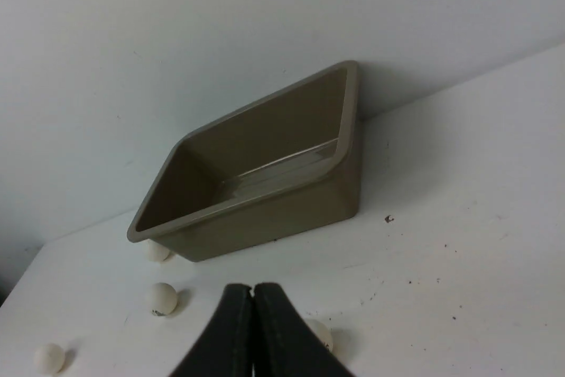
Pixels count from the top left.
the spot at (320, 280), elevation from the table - 0.0 inches.
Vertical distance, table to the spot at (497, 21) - 2.1 inches.
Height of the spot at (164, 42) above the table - 8.8 inches.
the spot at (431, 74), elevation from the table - 0.9 inches.
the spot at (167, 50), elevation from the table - 8.4 inches.
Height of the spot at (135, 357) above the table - 0.0 inches.
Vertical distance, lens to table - 13.2 inches.
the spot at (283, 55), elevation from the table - 5.2 inches.
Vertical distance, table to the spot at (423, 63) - 1.6 inches.
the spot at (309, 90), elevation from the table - 3.2 inches.
